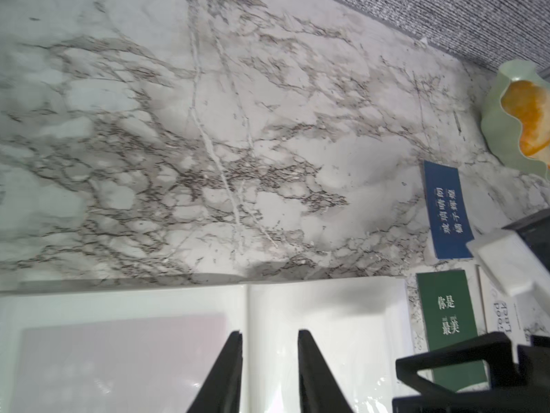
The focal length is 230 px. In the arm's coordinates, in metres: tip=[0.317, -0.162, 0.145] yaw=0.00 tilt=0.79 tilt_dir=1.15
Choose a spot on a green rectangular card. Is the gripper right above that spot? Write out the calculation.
Green rectangular card: at (450, 324)
Going straight down, the gripper lands at: (215, 304)
Offset right in the image ≈ 0.318 m
Offset up in the image ≈ -0.042 m
Image right, in the arm's axes = (cos(yaw), sin(yaw)) = (cos(0.00), sin(0.00)) = (1.000, 0.000)
Image up, in the arm's axes = (-sin(yaw), cos(yaw)) = (0.000, 1.000)
Move = offset right × image right + offset up × image up = 0.318 × (1.000, 0.000) + (-0.042) × (0.000, 1.000) = (0.318, -0.042) m
Goal = tip + move = (0.317, -0.162) + (0.318, -0.042) = (0.635, -0.204) m
Length of the move = √(0.318² + (-0.042)²) = 0.321 m
Lined up (within 0.02 m)? 0.321 ≥ 0.02, so no
